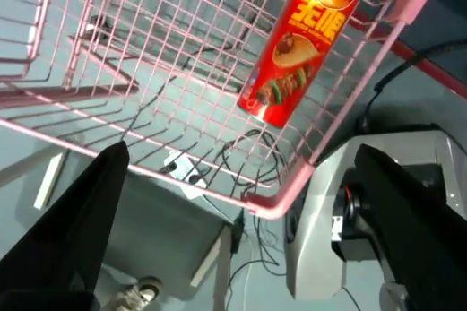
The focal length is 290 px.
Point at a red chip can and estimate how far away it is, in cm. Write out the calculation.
Location: (308, 27)
Edge pixels: (270, 37), (320, 67)
Span in the image = √((320 − 270)² + (67 − 37)²) = 58 px
True span ≈ 6.5 cm
Distance from the camera = focal length × true span ÷ span in the image = 290 × 6.5 ÷ 58 = 32.5 cm
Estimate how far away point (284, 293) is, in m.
1.34
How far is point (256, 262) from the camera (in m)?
1.28
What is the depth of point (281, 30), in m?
0.32
